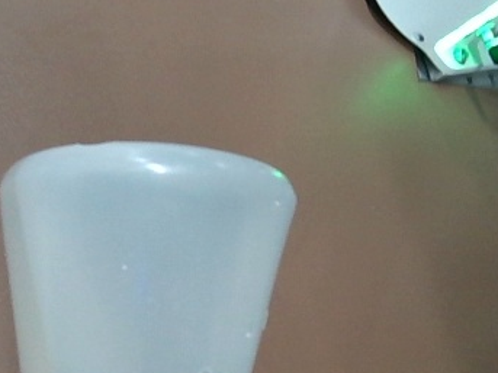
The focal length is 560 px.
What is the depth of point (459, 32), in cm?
51.6
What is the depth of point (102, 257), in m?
0.114
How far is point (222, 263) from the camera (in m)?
0.119
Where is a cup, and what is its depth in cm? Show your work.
Location: (145, 246)
Endpoints: (19, 349), (256, 349)
Span in pixels = 256 - 19 = 237 px
Actual span ≈ 5.2 cm
Distance from the camera = focal length * actual span / span in pixels = 560 * 5.2 / 237 = 12.3 cm
